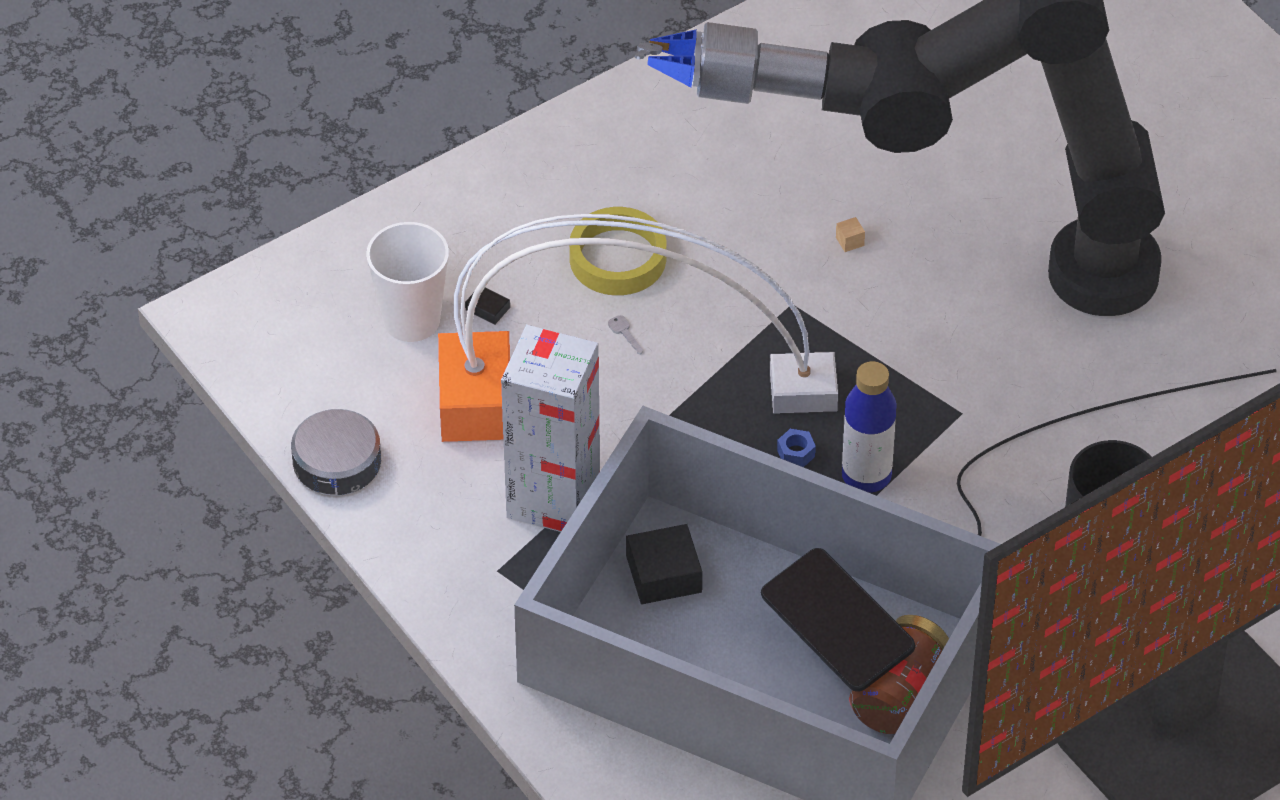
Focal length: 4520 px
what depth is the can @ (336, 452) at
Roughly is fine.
14ft
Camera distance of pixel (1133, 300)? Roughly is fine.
15ft
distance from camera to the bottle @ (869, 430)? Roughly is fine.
14ft
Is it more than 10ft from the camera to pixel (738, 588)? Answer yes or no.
yes
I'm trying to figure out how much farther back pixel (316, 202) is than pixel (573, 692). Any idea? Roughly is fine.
5ft
